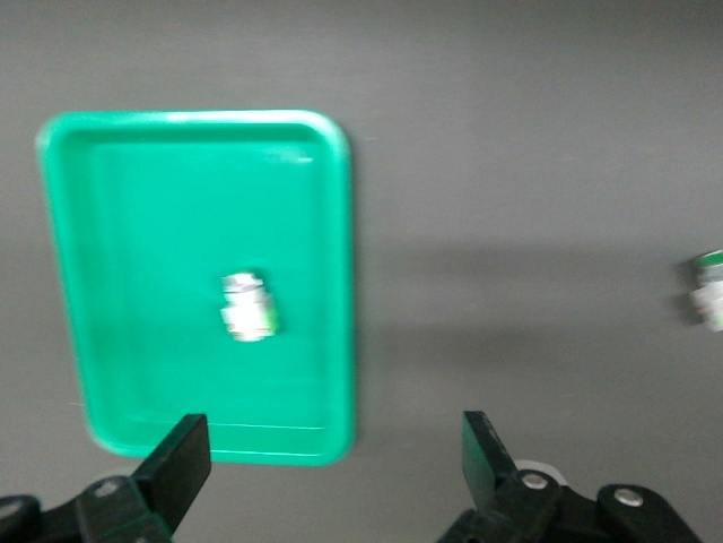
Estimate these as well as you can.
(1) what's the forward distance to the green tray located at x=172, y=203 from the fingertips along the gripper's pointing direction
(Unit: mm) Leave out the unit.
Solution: 251
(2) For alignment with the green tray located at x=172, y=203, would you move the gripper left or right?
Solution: left
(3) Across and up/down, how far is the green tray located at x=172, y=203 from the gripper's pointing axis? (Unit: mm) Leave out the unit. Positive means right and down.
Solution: (-169, -109)
